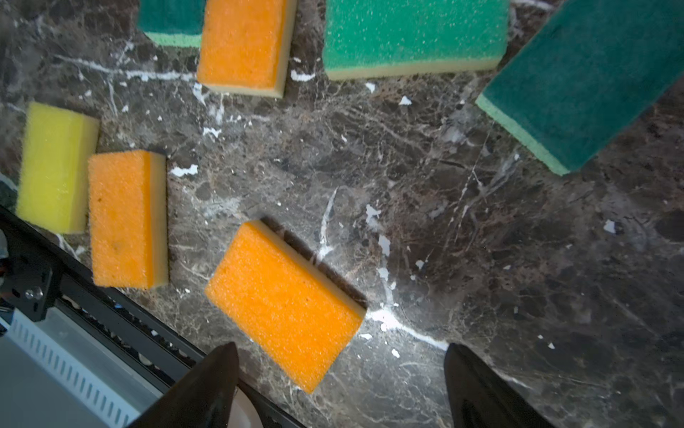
finger alignment to the dark green sponge located at [602, 60] = right: 14.6 cm, up: 10.2 cm
the yellow sponge located at [60, 138] L-R distance from jaws = left: 27.3 cm
the angled green sponge located at [385, 37] lateral offset from the fingertips = right: 3.4 cm
the skewed orange sponge located at [281, 300] left-right relation to gripper = left
the yellow sponge located at [60, 138] forward offset from the jaw tips along the tool axis = 18.8 cm
